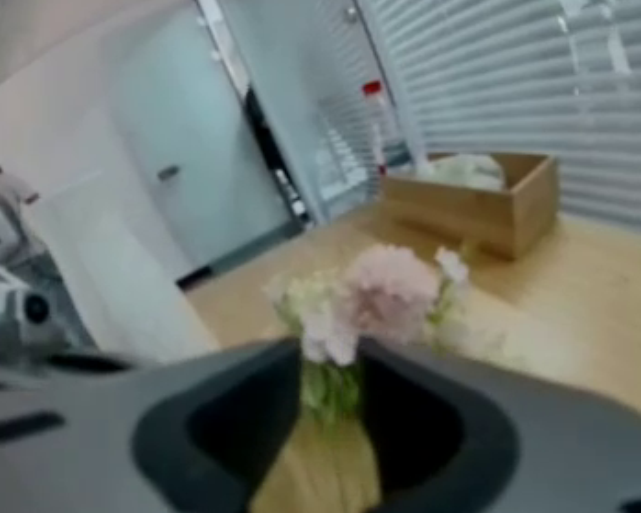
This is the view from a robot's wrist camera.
1.3ft: is the blooms near (368, 295) farther than that from the camera? It may not be in the frame, in which case answer "unknown".
Answer: Nope.
